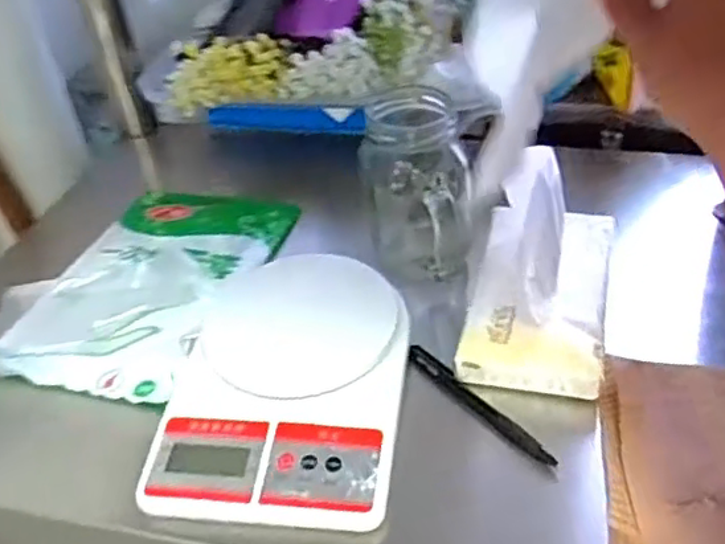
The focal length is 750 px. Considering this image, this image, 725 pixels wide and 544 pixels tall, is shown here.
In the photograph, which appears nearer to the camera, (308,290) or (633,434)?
(633,434)

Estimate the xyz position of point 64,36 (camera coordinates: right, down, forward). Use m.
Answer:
(-0.316, -0.250, 0.817)

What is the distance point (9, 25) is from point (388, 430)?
55.5 centimetres

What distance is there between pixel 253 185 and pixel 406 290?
1.008ft

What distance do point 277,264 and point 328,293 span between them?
62 millimetres

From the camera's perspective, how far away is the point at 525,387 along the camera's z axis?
50.0 centimetres

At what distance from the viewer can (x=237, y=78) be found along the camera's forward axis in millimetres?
710

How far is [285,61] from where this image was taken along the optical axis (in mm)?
713

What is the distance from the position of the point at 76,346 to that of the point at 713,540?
44.9cm

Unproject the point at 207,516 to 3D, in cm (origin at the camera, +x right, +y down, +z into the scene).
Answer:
(-9.2, 14.5, 44.9)

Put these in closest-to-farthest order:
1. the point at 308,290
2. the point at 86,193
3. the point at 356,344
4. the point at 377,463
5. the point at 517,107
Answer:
1. the point at 377,463
2. the point at 356,344
3. the point at 308,290
4. the point at 517,107
5. the point at 86,193

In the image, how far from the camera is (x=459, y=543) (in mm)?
581

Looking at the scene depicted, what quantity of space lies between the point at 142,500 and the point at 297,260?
223 mm

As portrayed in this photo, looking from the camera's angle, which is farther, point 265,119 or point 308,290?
point 265,119

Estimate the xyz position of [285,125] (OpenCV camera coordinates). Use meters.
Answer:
(-0.080, -0.151, 0.785)

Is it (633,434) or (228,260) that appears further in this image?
(228,260)

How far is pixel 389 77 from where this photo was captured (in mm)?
725

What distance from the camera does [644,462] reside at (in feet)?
1.490

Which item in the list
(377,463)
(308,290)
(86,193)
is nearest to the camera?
(377,463)

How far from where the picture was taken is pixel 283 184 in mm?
832

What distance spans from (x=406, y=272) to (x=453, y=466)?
15.9 centimetres

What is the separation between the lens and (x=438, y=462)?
595mm

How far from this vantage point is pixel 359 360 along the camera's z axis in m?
0.506
